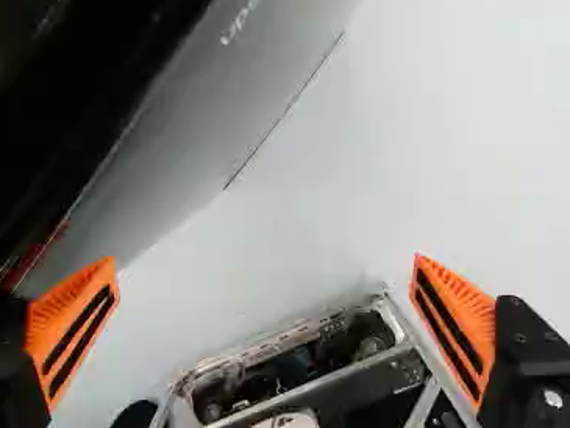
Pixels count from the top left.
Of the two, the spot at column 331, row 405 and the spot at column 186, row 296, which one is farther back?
the spot at column 186, row 296
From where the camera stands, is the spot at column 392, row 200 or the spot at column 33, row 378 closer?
the spot at column 33, row 378
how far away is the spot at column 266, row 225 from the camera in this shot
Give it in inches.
~35.4 inches
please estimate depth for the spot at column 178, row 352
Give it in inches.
~37.6 inches
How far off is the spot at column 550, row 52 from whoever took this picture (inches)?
~32.8 inches
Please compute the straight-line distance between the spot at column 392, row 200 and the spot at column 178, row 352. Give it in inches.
~25.5 inches
